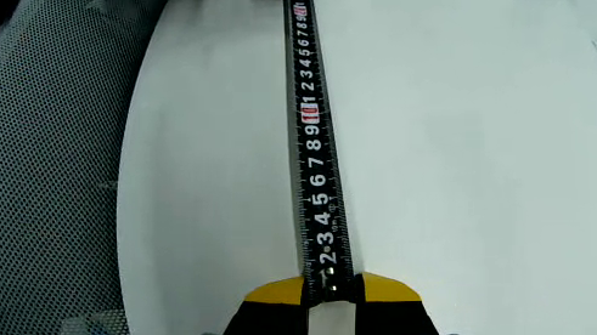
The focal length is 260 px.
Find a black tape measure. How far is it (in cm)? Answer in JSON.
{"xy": [327, 270], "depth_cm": 10.7}
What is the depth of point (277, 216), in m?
0.14
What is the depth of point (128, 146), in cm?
15.6
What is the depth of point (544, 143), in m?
0.15
